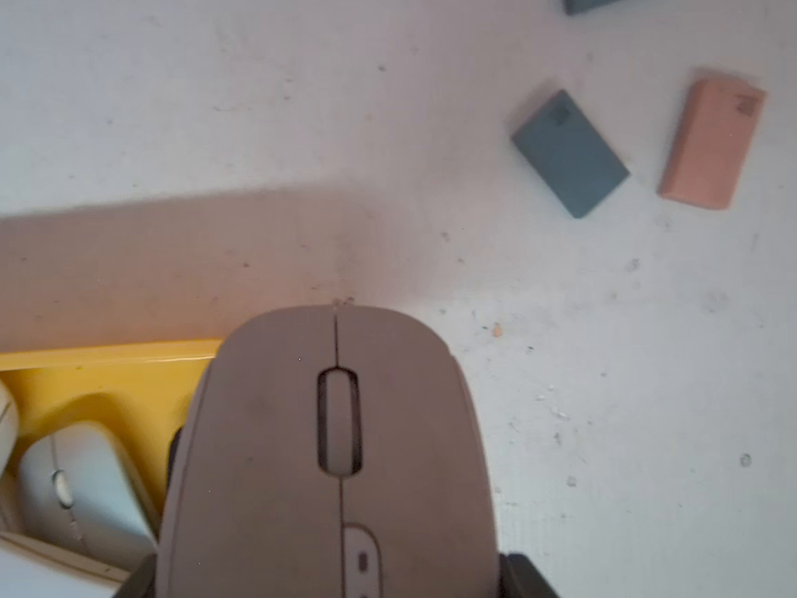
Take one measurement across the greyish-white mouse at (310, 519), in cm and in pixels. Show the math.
Real span: about 5.6 cm
Edge pixels: (165, 519), (493, 519)
Span in pixels = 493 - 165 = 328 px
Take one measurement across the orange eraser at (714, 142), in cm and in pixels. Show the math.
Real span: about 3.0 cm
Edge pixels: (679, 131), (747, 153)
Span in pixels = sqrt((747 - 679)^2 + (153 - 131)^2) = 71 px
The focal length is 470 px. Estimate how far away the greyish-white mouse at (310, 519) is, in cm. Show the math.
Distance = focal length * real span / span in pixels = 470 * 5.6 / 328 = 8.0 cm
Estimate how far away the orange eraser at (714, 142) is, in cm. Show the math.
Distance = focal length * real span / span in pixels = 470 * 3.0 / 71 = 19.9 cm
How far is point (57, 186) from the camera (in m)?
0.222
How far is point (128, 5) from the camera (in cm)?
21.0
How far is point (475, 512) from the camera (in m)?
0.083
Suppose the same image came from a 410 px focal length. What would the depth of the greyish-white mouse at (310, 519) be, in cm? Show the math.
Distance = focal length * real span / span in pixels = 410 * 5.6 / 328 = 7.0 cm
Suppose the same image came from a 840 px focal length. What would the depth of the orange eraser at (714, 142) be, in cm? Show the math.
Distance = focal length * real span / span in pixels = 840 * 3.0 / 71 = 35.5 cm
